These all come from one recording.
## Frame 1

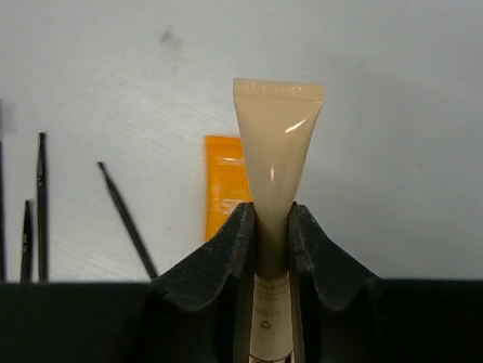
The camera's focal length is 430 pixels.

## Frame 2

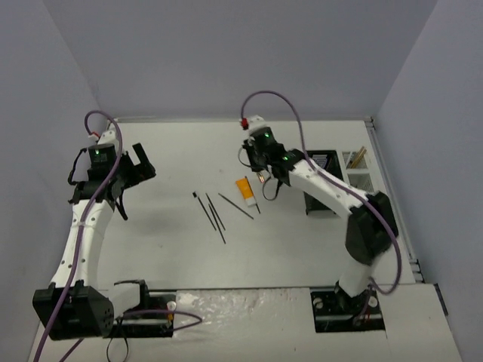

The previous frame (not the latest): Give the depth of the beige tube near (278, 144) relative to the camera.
Approximately 0.131 meters.
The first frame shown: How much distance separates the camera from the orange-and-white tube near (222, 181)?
I'd say 0.306 meters.
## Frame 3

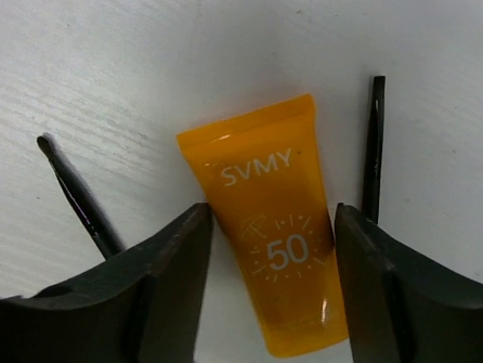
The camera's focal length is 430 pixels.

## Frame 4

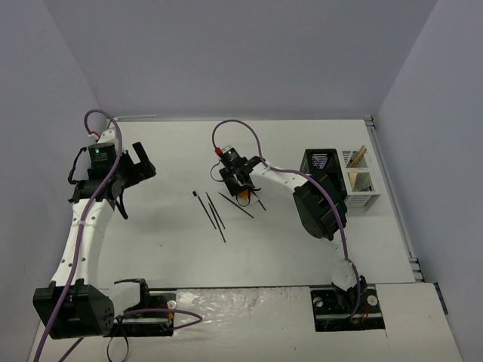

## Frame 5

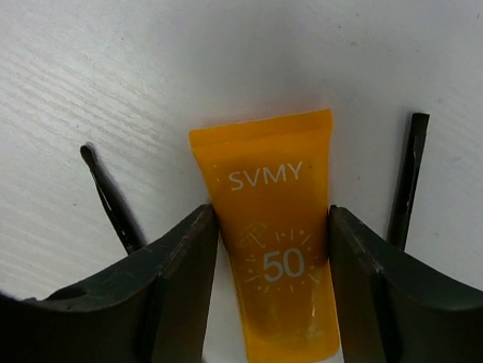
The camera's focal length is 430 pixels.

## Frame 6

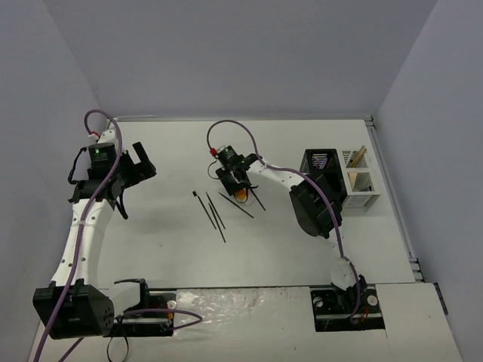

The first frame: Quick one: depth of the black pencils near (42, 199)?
Roughly 0.323 meters from the viewpoint.
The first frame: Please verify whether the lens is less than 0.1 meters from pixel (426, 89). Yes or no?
no
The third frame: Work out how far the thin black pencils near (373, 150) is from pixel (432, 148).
About 0.023 meters, straight-line.
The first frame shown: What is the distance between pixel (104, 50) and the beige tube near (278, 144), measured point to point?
About 0.242 meters apart.
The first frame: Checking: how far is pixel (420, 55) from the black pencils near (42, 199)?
~0.306 meters
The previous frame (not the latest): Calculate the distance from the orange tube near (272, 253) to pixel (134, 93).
0.067 meters or so.
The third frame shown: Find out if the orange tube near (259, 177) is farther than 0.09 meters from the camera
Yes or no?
yes
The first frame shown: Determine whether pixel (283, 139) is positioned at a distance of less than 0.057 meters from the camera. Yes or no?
no
